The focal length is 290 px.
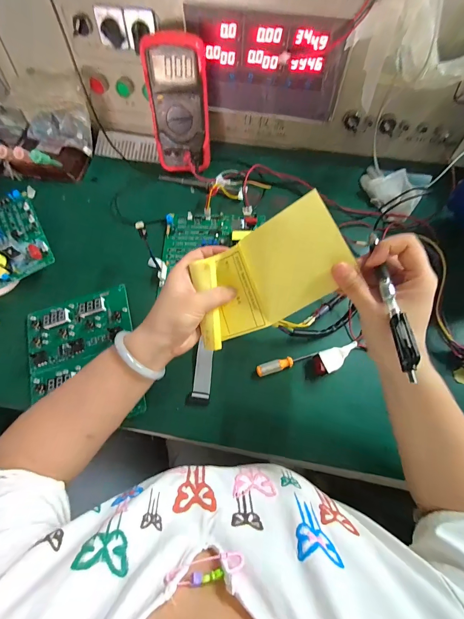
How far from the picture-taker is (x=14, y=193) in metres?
0.528

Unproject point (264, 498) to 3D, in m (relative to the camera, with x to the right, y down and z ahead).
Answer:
(0.032, 0.188, 0.291)

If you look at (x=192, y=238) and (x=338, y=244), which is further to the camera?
(x=192, y=238)

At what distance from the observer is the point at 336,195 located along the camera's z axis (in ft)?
2.244

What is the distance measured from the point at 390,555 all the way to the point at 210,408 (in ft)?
0.850

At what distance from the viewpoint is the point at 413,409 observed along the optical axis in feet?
0.966

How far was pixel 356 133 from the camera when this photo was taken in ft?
1.693

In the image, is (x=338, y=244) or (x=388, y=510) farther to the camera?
(x=388, y=510)

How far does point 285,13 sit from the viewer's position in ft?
1.373

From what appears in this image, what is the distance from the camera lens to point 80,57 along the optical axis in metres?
0.510

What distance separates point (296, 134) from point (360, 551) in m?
0.607

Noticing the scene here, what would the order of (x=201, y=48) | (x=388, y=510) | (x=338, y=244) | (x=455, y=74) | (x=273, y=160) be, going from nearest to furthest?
1. (x=338, y=244)
2. (x=455, y=74)
3. (x=201, y=48)
4. (x=388, y=510)
5. (x=273, y=160)

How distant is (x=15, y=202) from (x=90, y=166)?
158 millimetres

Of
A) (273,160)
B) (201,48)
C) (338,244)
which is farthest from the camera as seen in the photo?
(273,160)

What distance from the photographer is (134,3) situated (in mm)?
443

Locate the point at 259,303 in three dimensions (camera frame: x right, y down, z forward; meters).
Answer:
(0.030, -0.007, 0.324)

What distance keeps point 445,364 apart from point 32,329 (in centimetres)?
64.2

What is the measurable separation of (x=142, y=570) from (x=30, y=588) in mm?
71

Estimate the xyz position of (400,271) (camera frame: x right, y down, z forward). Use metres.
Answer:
(0.157, -0.035, 0.272)

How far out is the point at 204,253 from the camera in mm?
342

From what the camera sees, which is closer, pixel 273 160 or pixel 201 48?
pixel 201 48

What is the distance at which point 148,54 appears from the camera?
0.444 metres

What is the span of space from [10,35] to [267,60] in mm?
463
